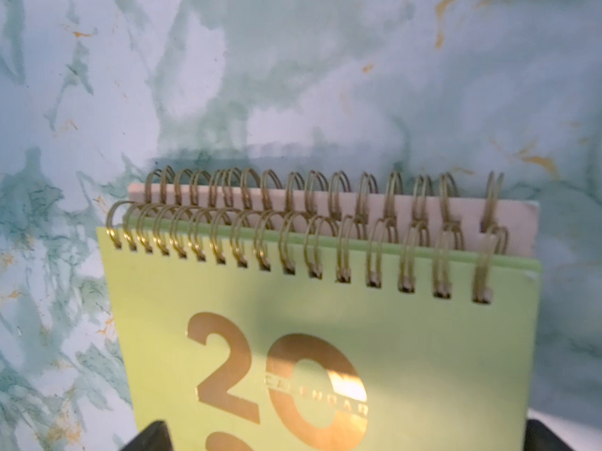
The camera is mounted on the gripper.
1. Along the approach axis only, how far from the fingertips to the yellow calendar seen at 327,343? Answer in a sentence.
Ignoring sideways offset, the yellow calendar seen at 327,343 is ahead of the fingertips along the approach axis by 1.6 centimeters.
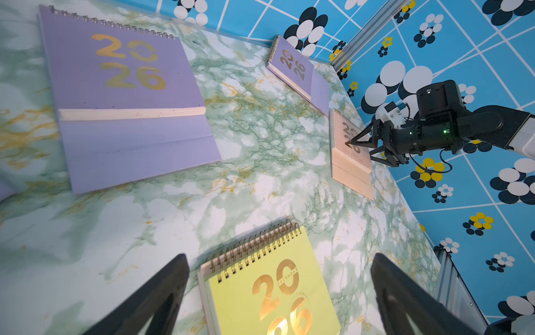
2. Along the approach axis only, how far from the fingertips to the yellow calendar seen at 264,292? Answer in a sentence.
Ignoring sideways offset, the yellow calendar seen at 264,292 is ahead of the fingertips along the approach axis by 6.7 centimeters.
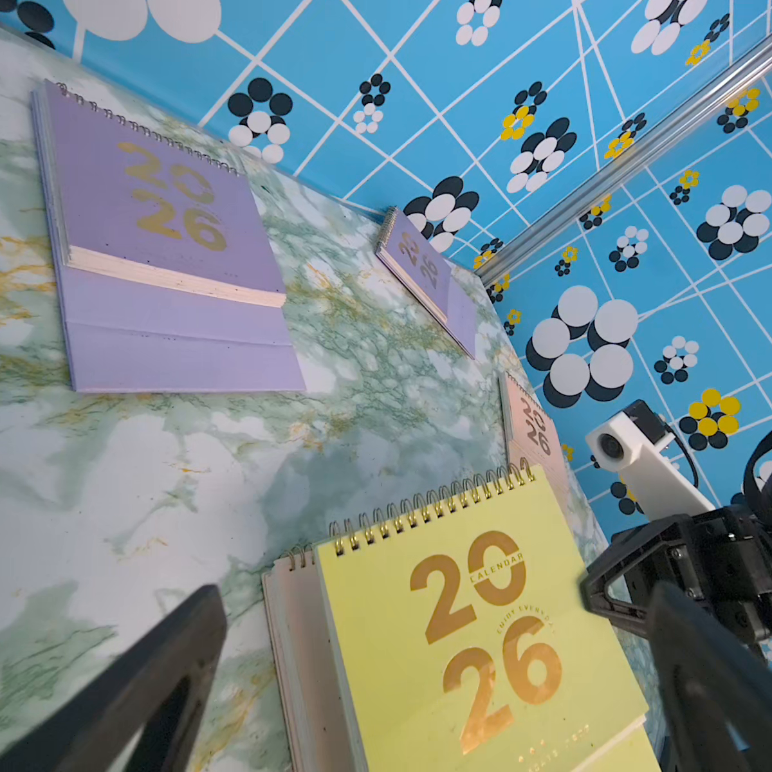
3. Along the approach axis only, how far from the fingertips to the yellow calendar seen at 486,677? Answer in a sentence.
Ignoring sideways offset, the yellow calendar seen at 486,677 is ahead of the fingertips along the approach axis by 6.7 centimeters.
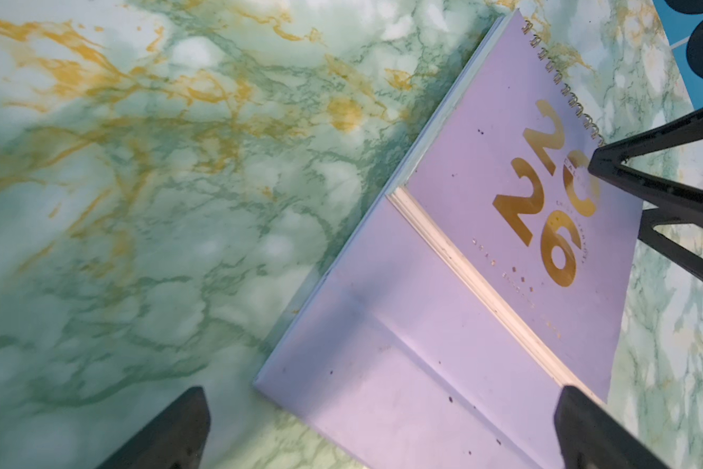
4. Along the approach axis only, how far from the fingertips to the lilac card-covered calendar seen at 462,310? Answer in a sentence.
Ignoring sideways offset, the lilac card-covered calendar seen at 462,310 is ahead of the fingertips along the approach axis by 5.4 centimeters.
